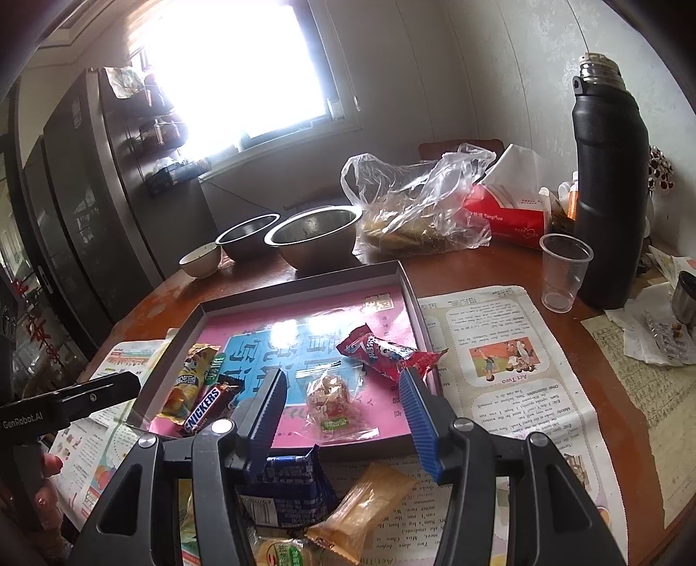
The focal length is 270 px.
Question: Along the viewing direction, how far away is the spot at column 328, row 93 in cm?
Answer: It's about 104 cm away.

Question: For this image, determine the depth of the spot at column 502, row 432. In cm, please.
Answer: Somewhere near 16 cm.

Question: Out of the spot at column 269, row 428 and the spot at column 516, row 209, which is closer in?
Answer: It's the spot at column 269, row 428.

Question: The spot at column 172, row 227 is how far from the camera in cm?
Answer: Around 99 cm.

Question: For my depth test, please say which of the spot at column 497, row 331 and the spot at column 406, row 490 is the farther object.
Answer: The spot at column 497, row 331.

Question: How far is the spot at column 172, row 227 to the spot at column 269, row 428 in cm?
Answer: That's roughly 124 cm.

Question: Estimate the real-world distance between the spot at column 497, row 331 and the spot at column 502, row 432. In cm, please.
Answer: Approximately 11 cm.

